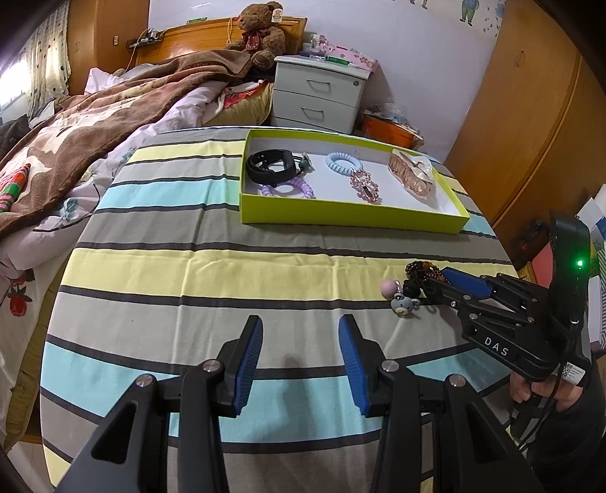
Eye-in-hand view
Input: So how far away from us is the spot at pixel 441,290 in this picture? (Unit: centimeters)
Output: About 17.6 cm
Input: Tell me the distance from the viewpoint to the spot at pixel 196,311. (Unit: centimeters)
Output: About 15.8 cm
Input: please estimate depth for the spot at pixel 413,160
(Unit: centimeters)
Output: About 29.9 cm
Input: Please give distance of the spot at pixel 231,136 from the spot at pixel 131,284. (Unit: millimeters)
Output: About 271 mm
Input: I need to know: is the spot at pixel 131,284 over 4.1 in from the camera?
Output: Yes
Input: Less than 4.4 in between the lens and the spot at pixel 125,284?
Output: No
